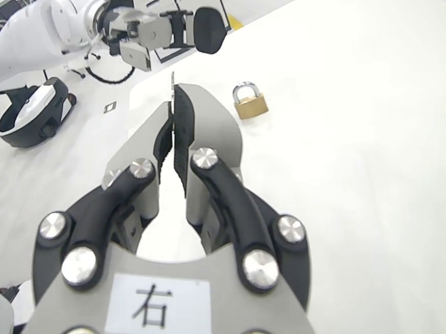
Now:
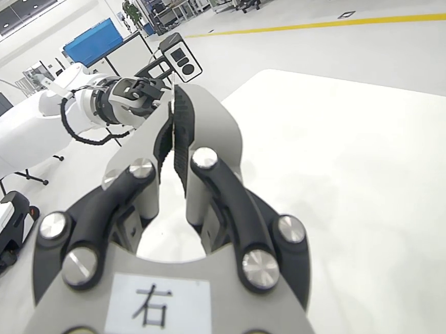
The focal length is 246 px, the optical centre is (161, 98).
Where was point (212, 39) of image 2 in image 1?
out of view
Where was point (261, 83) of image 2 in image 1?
out of view
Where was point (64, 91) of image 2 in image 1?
moved
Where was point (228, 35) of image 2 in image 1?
out of view
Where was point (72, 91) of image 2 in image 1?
moved
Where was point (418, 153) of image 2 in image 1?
out of view
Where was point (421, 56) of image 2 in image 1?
out of view
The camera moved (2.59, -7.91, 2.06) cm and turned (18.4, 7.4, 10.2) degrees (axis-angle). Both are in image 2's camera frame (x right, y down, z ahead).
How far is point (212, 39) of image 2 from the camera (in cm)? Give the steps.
Same point in image 1: out of view, so can't triangulate
Depth ≈ 434.3 cm
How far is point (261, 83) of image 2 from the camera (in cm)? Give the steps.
Same point in image 1: out of view, so can't triangulate
Depth ≈ 61.7 cm
